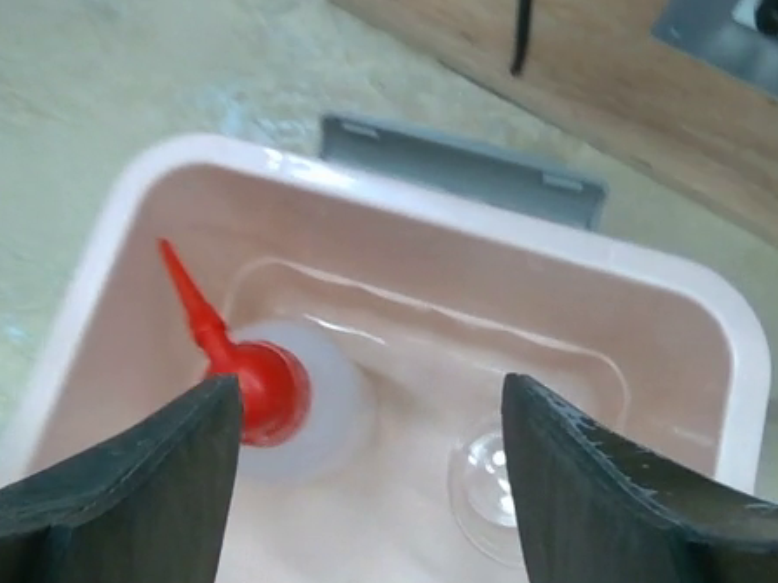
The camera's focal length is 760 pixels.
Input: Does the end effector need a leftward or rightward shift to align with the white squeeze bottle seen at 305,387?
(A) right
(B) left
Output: B
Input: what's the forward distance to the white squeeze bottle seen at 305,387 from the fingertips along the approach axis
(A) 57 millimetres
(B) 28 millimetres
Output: A
